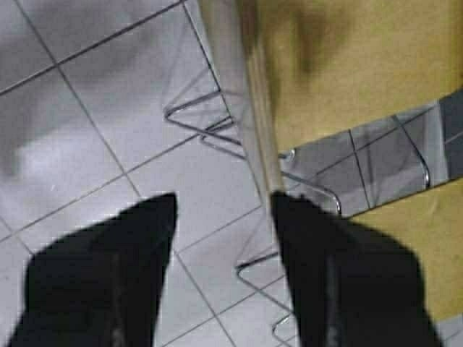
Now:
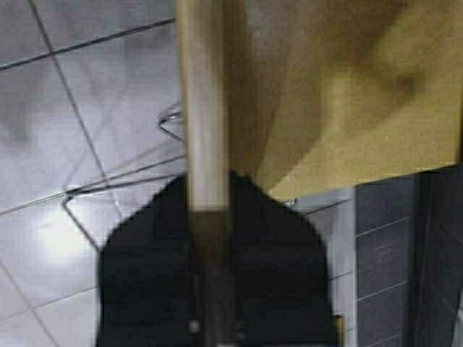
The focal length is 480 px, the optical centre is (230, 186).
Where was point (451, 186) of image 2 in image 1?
out of view
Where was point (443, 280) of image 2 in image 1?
out of view
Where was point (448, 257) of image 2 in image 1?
out of view
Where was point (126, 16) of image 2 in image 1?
out of view
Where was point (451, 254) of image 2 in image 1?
out of view
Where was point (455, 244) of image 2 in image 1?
out of view
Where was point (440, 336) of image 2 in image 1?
out of view
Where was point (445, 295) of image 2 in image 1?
out of view
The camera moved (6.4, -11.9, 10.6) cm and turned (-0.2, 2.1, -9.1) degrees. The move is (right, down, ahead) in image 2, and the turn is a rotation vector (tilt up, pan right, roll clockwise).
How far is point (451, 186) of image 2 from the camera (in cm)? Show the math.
In image 1: out of view, so can't triangulate
Depth by eye ≈ 128.1 cm
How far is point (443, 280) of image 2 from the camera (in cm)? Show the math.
In image 1: out of view, so can't triangulate
Depth by eye ≈ 143.6 cm
